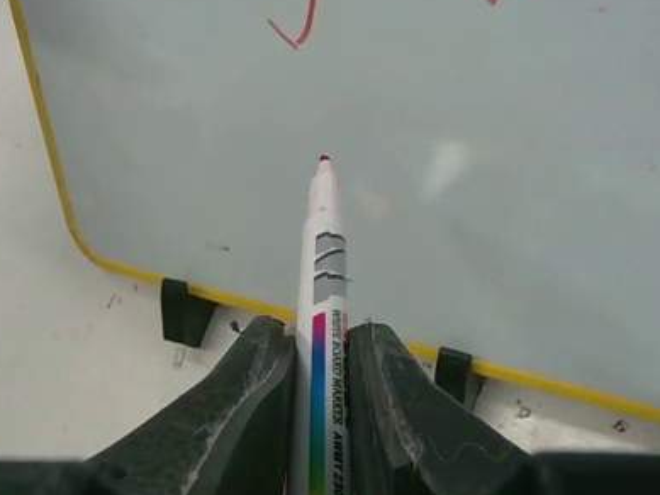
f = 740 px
Prompt: Let me know whether the spot at pixel (569, 117) is farther from the camera than 40 cm.
Response: No.

Prompt: Is the spot at pixel (216, 161) at less than 45 cm from the camera?
Response: Yes.

Prompt: Estimate the real-world distance between the spot at pixel (391, 463) and the spot at pixel (430, 133). A rough figure will do.
Response: 19 cm.

Prompt: Which object, the spot at pixel (430, 133) or the spot at pixel (229, 441), has more distance to the camera?
Response: The spot at pixel (430, 133).

Prompt: How far into the scene is the spot at pixel (536, 387), counting from the camera? A rough figure will do.
Response: 28 cm.

Prompt: Okay, how far behind the spot at pixel (391, 463) does the spot at pixel (343, 441) sit? A rough figure will do.
Response: 4 cm.

